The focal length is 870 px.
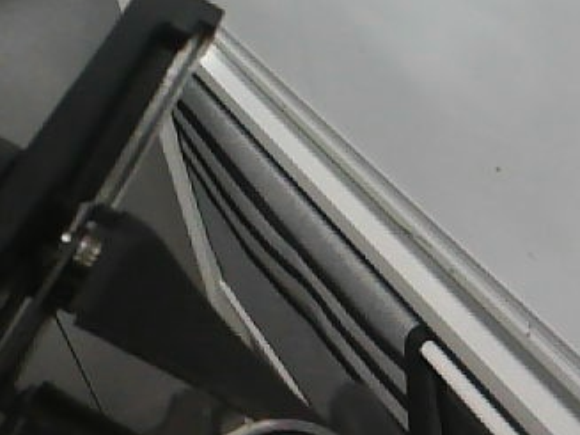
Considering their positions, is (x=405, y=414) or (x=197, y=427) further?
(x=405, y=414)

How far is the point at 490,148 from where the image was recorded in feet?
1.05

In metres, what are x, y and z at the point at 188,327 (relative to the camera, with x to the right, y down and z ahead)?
(-0.020, 0.021, 0.167)

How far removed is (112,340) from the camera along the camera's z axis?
0.534 feet

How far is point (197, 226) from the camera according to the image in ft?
3.05

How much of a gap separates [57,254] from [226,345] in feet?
0.12

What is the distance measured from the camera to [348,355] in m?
0.60

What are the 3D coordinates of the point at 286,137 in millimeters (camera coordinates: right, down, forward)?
(-2, -51, 550)

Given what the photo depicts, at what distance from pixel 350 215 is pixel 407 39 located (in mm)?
162

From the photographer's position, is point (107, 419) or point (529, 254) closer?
point (107, 419)

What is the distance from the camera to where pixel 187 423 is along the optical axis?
0.328 feet

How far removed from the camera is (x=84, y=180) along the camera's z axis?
0.547 ft

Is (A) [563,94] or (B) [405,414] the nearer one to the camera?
(A) [563,94]

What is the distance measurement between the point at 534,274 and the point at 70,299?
0.22m

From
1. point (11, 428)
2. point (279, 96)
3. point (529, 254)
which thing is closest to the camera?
point (11, 428)

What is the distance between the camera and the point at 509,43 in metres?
0.28

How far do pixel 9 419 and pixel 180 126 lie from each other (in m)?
0.66

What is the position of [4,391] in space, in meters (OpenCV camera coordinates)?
(-0.052, 0.032, 0.159)

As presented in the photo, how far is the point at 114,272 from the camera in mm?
162

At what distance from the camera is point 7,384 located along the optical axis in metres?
0.16

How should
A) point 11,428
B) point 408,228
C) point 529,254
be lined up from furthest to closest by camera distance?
point 408,228 > point 529,254 > point 11,428

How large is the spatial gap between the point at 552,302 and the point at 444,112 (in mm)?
83
